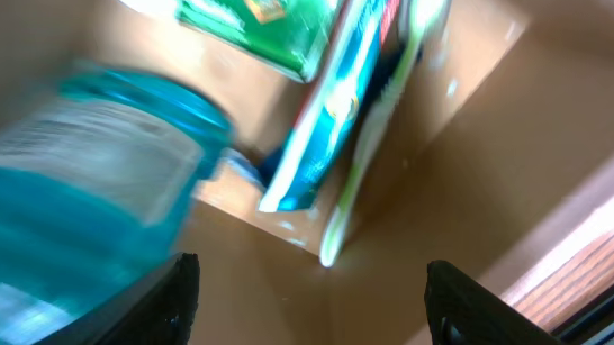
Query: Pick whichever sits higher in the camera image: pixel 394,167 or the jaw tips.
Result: Pixel 394,167
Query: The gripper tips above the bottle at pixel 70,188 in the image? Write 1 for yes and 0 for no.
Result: 0
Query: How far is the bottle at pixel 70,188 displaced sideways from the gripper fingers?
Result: Left: 7.4 centimetres
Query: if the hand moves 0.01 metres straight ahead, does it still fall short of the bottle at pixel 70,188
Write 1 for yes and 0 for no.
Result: 1
